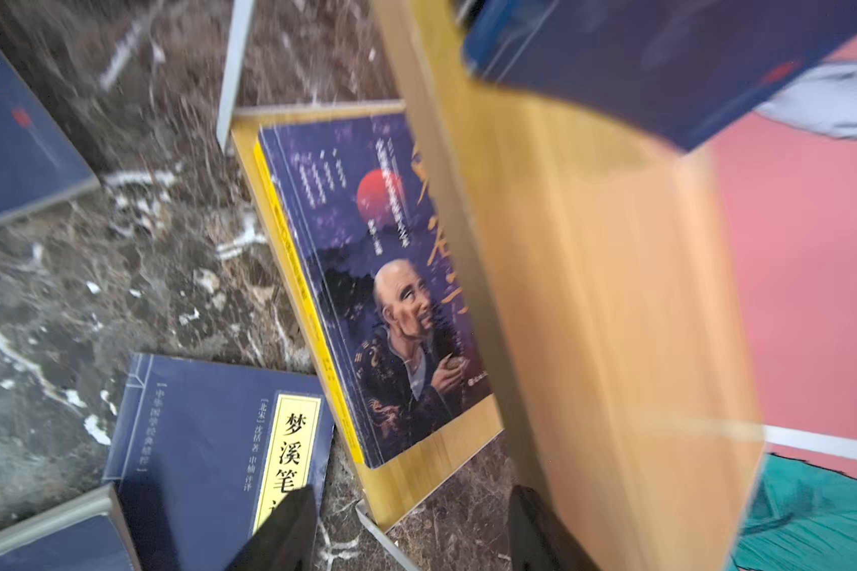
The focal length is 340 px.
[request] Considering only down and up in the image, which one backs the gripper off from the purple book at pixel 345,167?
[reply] down
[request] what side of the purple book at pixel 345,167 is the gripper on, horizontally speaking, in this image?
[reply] right
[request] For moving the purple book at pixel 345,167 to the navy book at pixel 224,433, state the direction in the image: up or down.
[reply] down
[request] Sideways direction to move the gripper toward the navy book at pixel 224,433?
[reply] left
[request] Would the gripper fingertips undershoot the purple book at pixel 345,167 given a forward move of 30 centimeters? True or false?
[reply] false
